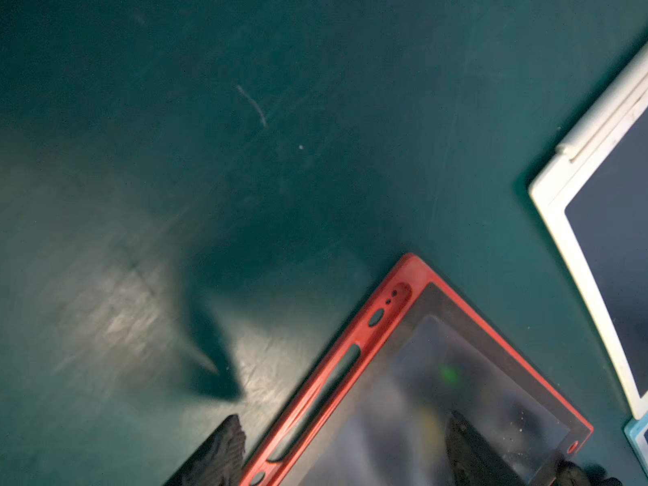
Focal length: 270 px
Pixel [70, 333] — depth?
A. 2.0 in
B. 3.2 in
B
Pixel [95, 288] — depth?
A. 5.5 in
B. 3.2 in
B
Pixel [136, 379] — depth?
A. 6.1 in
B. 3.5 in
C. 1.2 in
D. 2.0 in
B
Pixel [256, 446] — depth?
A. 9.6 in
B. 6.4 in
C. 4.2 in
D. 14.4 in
C
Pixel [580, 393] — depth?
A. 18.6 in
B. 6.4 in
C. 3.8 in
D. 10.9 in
B
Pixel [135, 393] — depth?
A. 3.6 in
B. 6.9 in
A
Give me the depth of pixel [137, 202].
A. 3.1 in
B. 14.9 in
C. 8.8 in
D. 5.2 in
A
